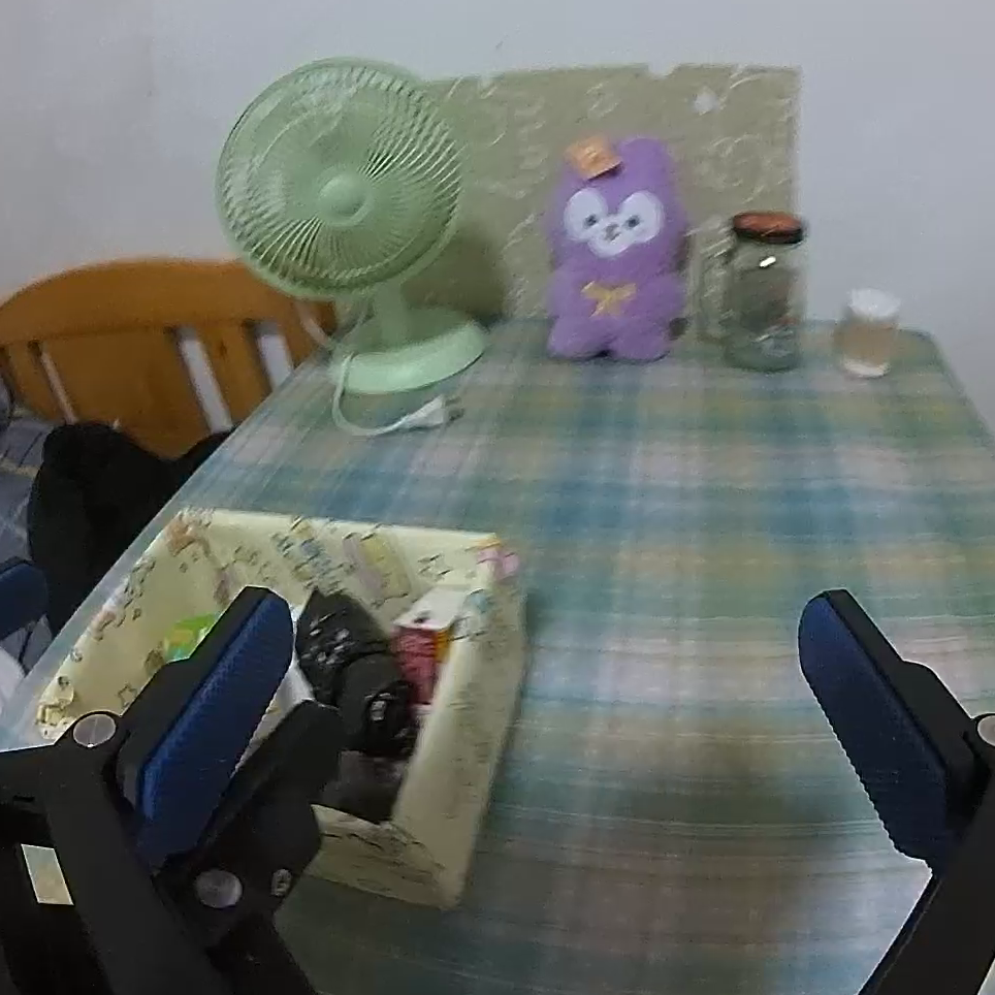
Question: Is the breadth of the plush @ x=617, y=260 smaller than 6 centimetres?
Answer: no

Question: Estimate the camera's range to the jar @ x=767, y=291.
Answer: 0.553 metres

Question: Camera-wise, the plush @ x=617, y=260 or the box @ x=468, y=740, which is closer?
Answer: the box

